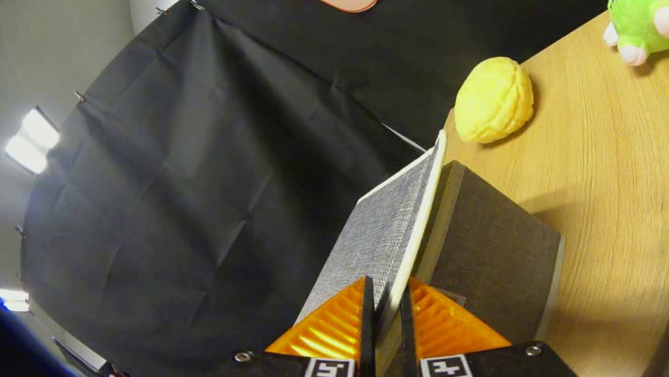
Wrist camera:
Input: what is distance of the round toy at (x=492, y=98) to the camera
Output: 389 mm.
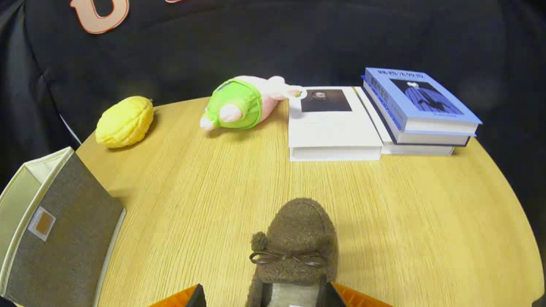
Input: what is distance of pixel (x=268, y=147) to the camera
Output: 466 mm.
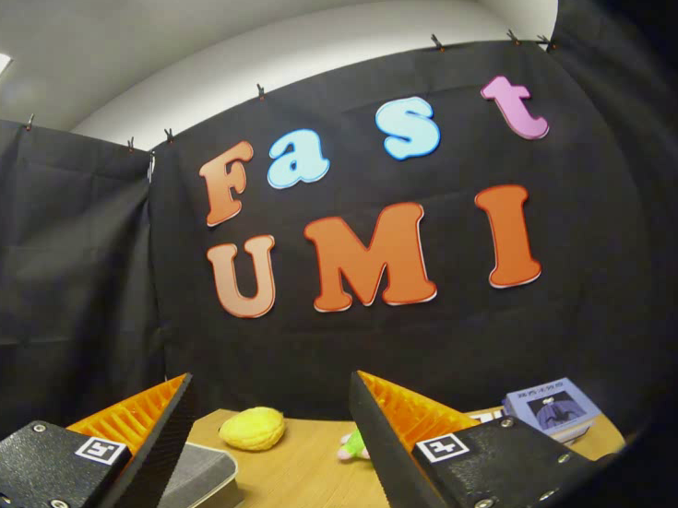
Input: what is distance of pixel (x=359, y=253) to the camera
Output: 901 mm.
